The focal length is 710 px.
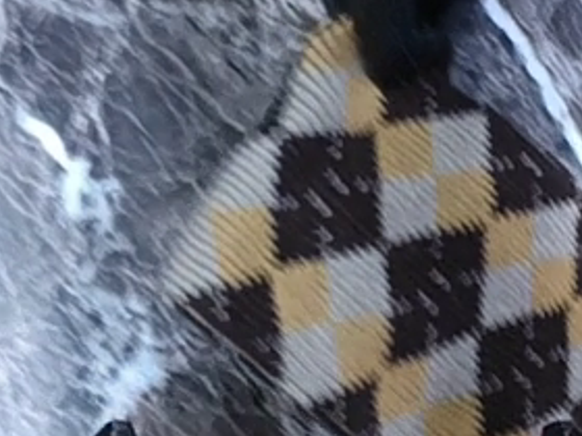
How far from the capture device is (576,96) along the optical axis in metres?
0.175

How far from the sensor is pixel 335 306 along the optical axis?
144 mm

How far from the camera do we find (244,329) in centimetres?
14.3

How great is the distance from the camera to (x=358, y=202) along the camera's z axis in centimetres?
14.5

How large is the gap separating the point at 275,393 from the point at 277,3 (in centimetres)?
8.9

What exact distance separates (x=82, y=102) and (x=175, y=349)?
57mm

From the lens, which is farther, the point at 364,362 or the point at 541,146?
the point at 541,146

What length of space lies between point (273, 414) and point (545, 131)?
0.315ft

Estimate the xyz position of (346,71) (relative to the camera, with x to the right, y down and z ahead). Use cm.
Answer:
(1.1, -3.0, 14.5)

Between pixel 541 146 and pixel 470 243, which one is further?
pixel 541 146

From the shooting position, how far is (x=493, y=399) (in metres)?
0.150

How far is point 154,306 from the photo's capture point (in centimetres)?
14.8

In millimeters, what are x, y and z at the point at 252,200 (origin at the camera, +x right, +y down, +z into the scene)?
(-8, -3, 141)

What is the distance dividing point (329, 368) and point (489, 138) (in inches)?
2.42

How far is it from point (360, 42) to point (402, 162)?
0.093ft

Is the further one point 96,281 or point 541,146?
point 541,146

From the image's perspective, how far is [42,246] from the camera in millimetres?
144

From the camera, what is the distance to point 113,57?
152 millimetres

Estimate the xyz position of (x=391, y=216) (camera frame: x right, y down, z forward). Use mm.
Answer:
(21, 0, 147)

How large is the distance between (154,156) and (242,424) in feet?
0.198

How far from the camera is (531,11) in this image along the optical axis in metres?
0.175
